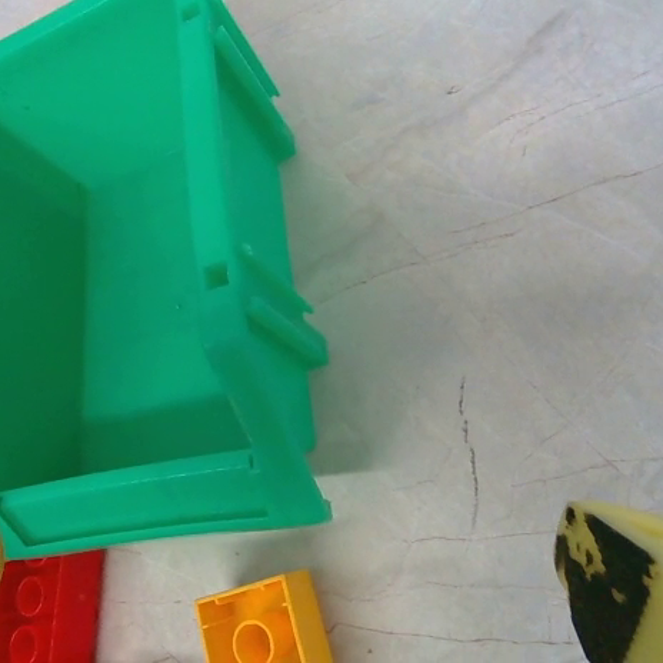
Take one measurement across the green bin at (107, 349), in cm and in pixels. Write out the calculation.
True size ≈ 18.2 cm
Edges: (60, 9), (123, 541)
Apparent size = √((123 - 60)² + (541 - 9)²) = 536 px
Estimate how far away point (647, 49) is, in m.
0.18
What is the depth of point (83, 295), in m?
0.26
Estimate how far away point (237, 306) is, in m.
0.13
